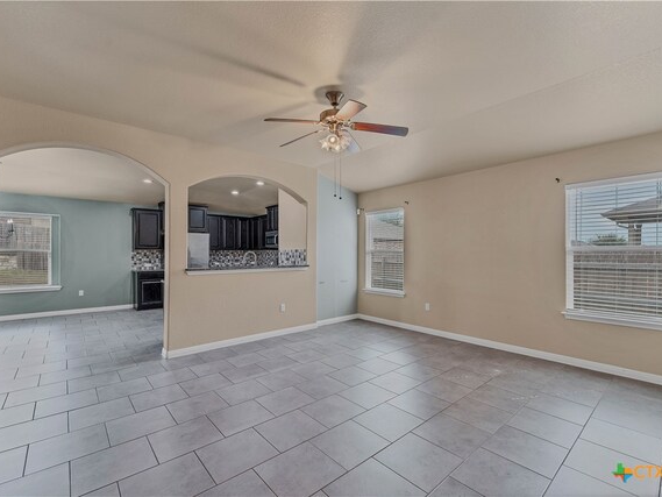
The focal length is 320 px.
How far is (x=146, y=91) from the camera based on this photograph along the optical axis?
283cm

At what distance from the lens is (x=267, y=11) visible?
1.84m

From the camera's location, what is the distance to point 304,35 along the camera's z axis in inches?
80.3

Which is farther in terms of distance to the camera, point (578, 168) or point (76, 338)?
point (76, 338)

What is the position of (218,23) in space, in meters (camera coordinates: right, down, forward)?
(-0.68, -1.37, 1.96)

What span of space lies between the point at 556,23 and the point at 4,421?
15.5 feet

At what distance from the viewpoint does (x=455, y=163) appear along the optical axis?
4377mm

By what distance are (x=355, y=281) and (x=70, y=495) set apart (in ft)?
16.3

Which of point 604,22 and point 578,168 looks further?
point 578,168

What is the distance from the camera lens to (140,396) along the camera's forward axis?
115 inches

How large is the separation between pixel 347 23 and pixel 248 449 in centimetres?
279

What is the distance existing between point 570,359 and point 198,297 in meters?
4.59

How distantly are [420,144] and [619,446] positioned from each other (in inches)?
131

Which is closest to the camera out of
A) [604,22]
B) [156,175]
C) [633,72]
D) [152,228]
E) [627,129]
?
[604,22]

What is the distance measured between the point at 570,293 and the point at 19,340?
24.5ft

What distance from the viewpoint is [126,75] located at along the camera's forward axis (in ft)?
8.45

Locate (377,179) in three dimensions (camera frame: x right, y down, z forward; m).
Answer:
(0.81, -1.18, 5.46)

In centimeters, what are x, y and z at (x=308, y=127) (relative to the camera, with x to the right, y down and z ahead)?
(-25, -139, 366)

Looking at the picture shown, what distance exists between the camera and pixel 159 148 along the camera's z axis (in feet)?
12.7

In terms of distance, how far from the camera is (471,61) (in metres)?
2.26

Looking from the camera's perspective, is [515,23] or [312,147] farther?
[312,147]

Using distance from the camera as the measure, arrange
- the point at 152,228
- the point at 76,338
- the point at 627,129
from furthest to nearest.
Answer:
1. the point at 152,228
2. the point at 76,338
3. the point at 627,129

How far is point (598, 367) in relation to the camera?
3428 millimetres
